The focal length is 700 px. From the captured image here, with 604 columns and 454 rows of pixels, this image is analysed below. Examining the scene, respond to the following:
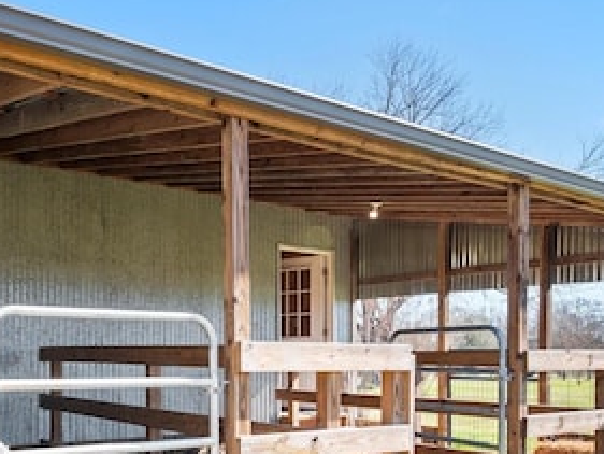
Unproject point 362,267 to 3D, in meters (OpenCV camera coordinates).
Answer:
(0.84, 0.64, 10.67)

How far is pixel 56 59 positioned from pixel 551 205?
18.0 feet

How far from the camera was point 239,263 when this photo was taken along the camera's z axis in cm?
377

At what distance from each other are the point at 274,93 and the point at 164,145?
1683 mm

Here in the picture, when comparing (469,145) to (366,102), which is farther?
(366,102)

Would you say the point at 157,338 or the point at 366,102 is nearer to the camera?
the point at 157,338

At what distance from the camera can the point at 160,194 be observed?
26.0 ft

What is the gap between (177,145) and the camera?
17.2 feet

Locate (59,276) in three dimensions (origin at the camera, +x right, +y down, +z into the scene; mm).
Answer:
(-2477, 490, 6869)

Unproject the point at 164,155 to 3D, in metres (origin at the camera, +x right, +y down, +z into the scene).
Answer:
(-1.19, -0.60, 6.04)

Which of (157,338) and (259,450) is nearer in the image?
(259,450)

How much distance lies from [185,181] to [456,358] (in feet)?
10.9

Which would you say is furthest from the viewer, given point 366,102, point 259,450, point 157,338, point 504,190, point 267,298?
point 366,102

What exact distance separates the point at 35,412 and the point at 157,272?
2.10 m

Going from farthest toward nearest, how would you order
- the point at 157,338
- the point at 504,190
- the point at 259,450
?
1. the point at 157,338
2. the point at 504,190
3. the point at 259,450

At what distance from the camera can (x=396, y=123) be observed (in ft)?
15.2

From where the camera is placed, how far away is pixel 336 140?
15.1ft

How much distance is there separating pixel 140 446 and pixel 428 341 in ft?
69.4

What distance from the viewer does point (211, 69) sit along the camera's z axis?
143 inches

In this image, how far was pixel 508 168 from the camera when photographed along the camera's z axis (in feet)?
18.2

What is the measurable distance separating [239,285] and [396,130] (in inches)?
61.6

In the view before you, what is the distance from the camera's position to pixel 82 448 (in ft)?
9.33

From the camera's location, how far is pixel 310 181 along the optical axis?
6877mm
